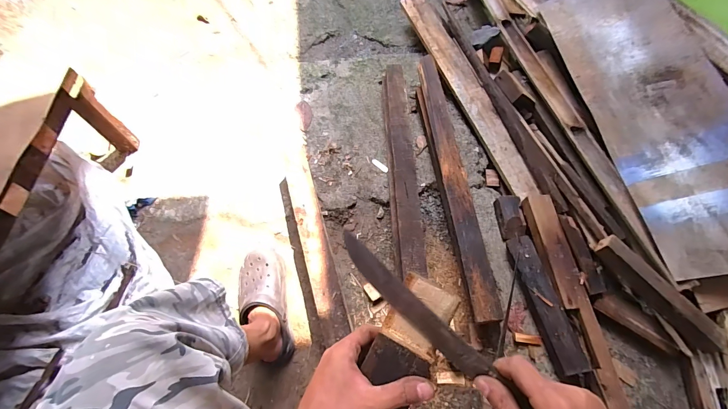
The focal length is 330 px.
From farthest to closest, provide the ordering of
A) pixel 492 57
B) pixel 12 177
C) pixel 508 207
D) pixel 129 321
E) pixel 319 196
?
pixel 492 57
pixel 319 196
pixel 508 207
pixel 12 177
pixel 129 321

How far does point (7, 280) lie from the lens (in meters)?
0.79

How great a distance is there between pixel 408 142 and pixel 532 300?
1.666ft

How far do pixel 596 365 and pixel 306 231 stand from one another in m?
0.71

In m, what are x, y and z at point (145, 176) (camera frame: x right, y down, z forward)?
(-0.690, -0.089, 1.038)

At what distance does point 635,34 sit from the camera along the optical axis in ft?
3.04

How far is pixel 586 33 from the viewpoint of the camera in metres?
0.99

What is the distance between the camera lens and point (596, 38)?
97.7 cm

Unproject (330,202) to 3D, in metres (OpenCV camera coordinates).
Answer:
(-0.098, -0.007, 0.959)

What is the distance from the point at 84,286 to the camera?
849mm

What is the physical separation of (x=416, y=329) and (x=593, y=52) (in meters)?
1.06

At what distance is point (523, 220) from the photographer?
2.847 feet

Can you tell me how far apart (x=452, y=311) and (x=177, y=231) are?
86.9 cm

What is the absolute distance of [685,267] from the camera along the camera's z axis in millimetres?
741

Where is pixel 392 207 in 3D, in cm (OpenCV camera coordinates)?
(7.6, 0.8, 88.4)

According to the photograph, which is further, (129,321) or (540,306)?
(540,306)

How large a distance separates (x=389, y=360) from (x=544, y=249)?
2.114 ft

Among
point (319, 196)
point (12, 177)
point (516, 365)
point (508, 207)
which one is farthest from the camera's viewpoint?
point (319, 196)

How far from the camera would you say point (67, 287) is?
2.830 ft

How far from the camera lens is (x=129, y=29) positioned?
1.42 metres

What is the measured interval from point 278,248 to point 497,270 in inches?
22.96

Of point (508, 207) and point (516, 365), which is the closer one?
point (516, 365)

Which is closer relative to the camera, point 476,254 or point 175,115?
point 476,254
